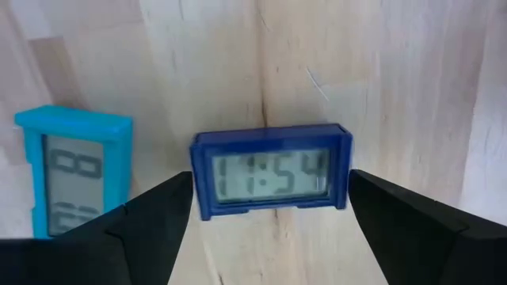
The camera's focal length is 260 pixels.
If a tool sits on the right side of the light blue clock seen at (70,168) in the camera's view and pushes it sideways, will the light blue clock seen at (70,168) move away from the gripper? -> yes
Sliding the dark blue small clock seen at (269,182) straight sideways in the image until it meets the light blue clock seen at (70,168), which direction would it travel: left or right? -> left
